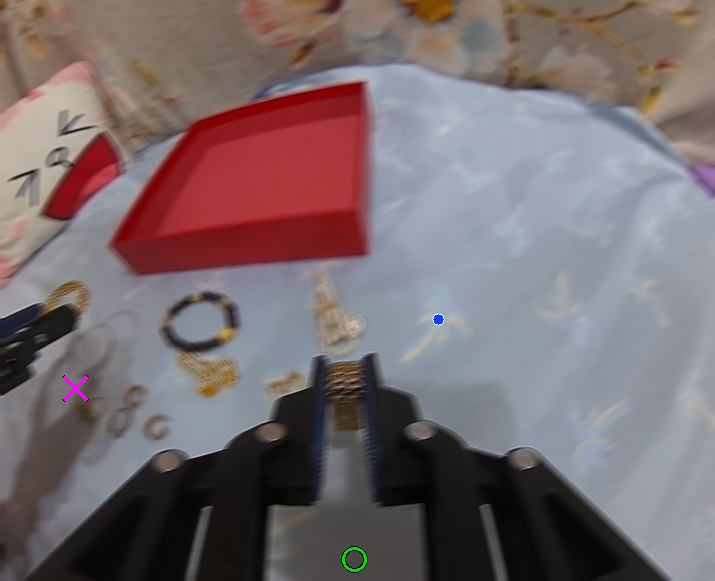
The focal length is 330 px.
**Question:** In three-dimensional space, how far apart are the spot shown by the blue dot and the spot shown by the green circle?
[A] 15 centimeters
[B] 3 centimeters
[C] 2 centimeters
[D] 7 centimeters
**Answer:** [A]

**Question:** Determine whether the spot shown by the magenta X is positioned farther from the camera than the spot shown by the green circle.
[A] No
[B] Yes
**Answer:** [B]

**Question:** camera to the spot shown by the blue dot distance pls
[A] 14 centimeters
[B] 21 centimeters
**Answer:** [B]

